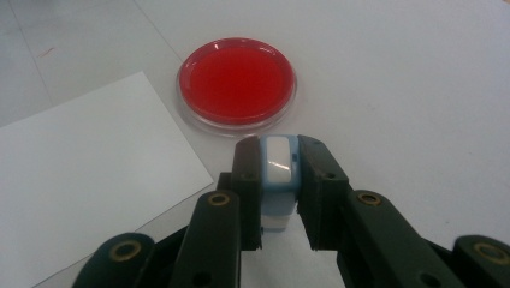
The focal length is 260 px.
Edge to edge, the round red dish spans 7.5 cm.
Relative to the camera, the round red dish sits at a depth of 17.6 cm.
